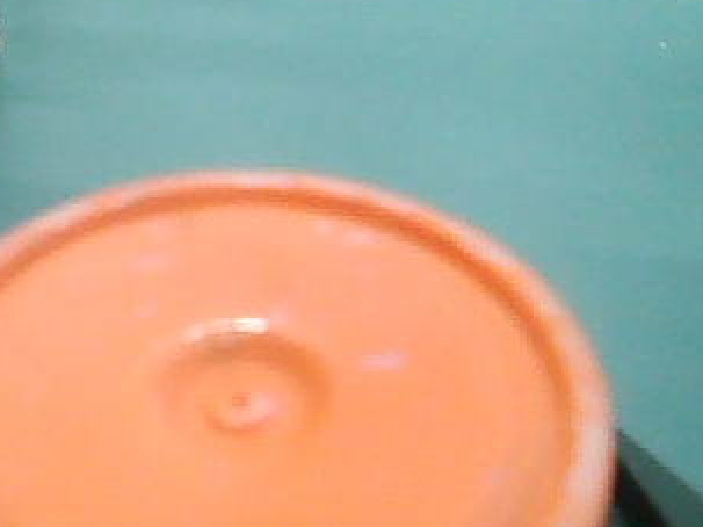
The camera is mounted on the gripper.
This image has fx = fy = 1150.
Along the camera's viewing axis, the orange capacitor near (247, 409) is 8 centimetres out.
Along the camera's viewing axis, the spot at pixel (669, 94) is 239 centimetres out.
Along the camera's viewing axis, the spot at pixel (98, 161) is 203 centimetres out.
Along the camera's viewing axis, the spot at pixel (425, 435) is 8 centimetres out.
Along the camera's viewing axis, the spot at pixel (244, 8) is 262 centimetres out.
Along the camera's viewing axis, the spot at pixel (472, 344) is 9 centimetres out.
